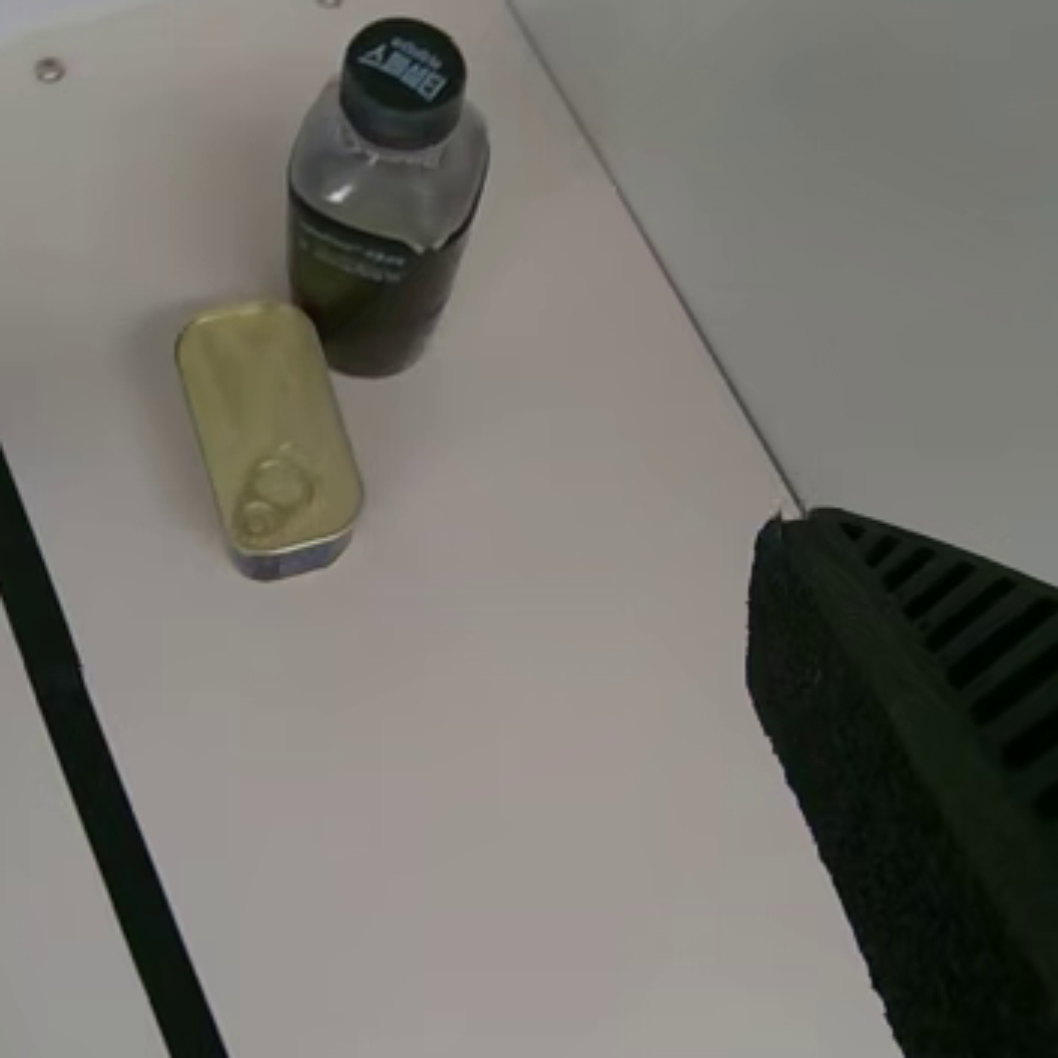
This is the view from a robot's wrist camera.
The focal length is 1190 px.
Of the can and the bottle cap, the one with the larger depth is the can.
In reality, the bottle cap is thirty-eight millimetres wide.
The 3D distance between the bottle cap at <404, 82> and the can at <256, 380> comes to one hundred thirty-four millimetres.
